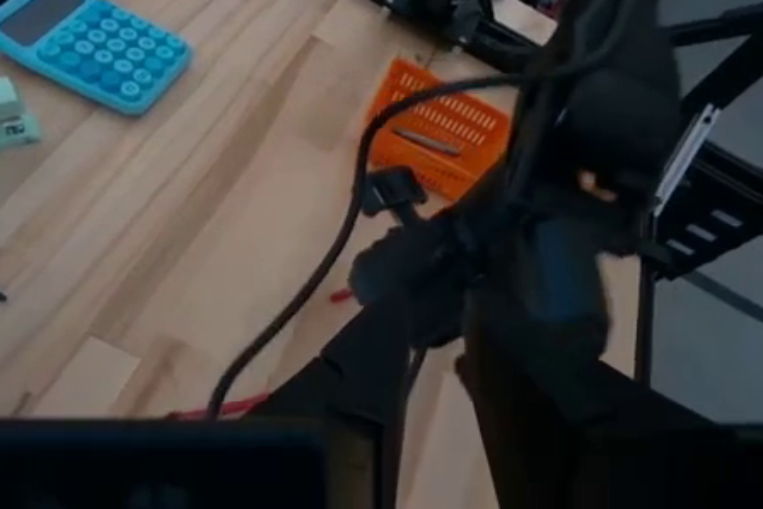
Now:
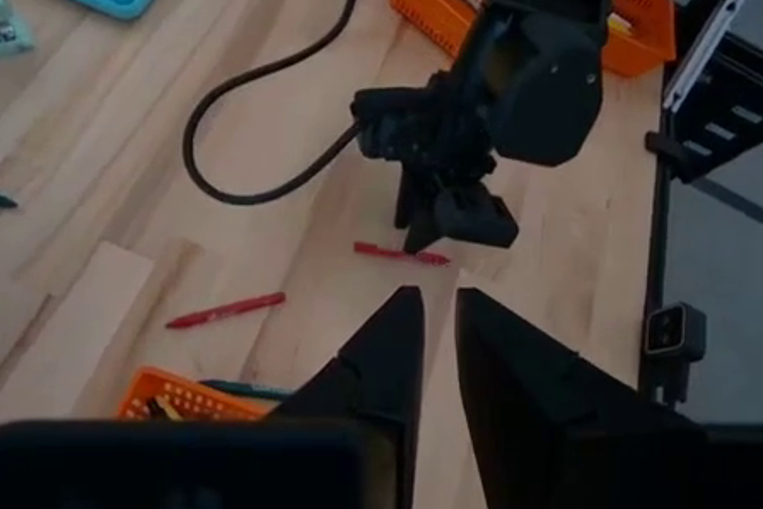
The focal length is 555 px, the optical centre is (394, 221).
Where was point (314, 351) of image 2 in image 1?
hidden
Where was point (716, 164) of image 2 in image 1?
[699, 264]
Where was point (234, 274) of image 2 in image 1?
[219, 373]
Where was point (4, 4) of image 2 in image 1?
[17, 101]
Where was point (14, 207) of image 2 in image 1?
[3, 300]
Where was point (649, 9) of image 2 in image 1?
hidden
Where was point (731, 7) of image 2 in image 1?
[707, 120]
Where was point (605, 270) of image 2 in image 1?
hidden
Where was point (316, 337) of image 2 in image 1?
hidden
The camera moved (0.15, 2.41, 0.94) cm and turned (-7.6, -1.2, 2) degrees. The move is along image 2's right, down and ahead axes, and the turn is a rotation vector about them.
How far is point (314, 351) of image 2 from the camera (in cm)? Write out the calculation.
Same point in image 1: hidden, so can't triangulate
Depth by eye ~ 43.2 cm
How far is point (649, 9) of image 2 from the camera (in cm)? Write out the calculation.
Same point in image 1: hidden, so can't triangulate
Depth by eye ~ 70.9 cm
